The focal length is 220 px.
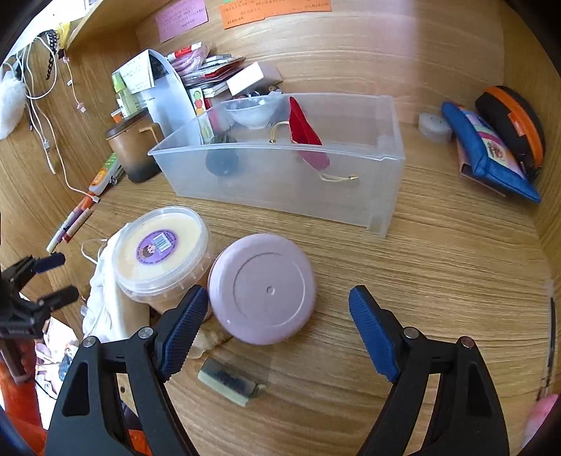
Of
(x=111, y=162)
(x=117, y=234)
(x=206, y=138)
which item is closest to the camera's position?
(x=117, y=234)

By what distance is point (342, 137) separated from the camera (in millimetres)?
268

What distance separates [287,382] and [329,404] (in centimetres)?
3.0

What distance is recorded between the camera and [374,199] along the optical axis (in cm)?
14.6

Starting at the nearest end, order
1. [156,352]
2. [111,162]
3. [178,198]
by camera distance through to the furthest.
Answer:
[156,352] → [178,198] → [111,162]

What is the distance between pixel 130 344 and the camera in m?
0.059

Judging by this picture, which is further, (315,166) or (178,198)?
(178,198)

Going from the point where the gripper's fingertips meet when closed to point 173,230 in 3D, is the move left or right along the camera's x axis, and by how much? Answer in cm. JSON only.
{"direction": "left", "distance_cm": 6.4}

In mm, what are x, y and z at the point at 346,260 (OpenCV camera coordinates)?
(54, 21, 161)

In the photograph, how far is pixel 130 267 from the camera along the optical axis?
0.106 meters

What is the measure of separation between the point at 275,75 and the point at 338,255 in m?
0.335

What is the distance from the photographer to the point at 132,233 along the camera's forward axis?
0.124 meters

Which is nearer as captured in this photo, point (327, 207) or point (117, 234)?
point (117, 234)

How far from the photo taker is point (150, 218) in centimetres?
13.1

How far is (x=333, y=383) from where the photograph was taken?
10.5 cm

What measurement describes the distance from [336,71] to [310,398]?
0.432 metres

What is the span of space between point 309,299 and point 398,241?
0.327ft

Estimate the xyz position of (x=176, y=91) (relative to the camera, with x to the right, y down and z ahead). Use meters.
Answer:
(-0.175, -0.247, 0.289)

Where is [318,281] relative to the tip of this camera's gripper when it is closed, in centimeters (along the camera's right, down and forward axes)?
(2.9, -0.1, 2.6)

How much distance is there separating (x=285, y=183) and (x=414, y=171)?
0.170 m

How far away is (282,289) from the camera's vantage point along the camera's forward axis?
112 millimetres

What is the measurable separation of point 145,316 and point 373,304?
5.52 inches

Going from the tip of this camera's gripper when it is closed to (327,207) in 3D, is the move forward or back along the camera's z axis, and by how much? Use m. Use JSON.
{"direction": "forward", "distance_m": 0.049}

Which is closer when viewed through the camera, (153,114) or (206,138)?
(206,138)

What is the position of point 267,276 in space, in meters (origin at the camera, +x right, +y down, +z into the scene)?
(-0.005, 0.022, 0.111)

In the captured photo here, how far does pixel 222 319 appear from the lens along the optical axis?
0.325 ft

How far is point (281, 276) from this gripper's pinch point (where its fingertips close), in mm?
21
